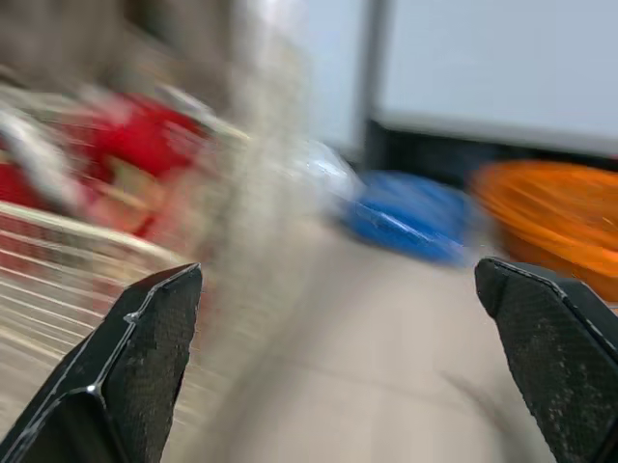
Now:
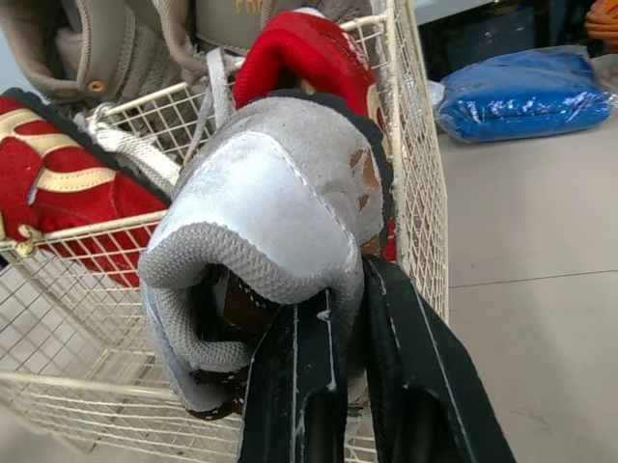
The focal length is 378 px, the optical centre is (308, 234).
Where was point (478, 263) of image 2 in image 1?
[296, 343]
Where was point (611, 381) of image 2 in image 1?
out of view
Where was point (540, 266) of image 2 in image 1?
[337, 362]
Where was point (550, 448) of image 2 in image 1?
out of view
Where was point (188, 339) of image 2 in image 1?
moved
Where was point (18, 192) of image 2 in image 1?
out of view
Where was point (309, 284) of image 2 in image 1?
moved
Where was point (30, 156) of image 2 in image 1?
out of view
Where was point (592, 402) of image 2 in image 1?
out of view
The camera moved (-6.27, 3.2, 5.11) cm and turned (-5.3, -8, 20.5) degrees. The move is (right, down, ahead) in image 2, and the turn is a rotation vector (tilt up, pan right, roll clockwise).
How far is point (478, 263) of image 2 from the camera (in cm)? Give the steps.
Same point in image 1: (296, 343)
Lens distortion: small
With the camera's turn undone = (296, 343) rotated by (5.3, 8, -20.5) degrees = (380, 296)
Parallax in x = 380 - 478 = -98 px
Pixels from centre = 380 - 308 = 72 px
Depth = (focal length * move right - pixels from centre * move ahead) / parallax = (378 * (-6.27) - 72 * 5.11) / (-98) = (-2370.06 - 367.92) / (-98) = -2737.98 / (-98) = 27.9 cm
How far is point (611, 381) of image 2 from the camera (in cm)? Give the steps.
Same point in image 1: out of view, so can't triangulate
Estimated depth ≈ 18.5 cm
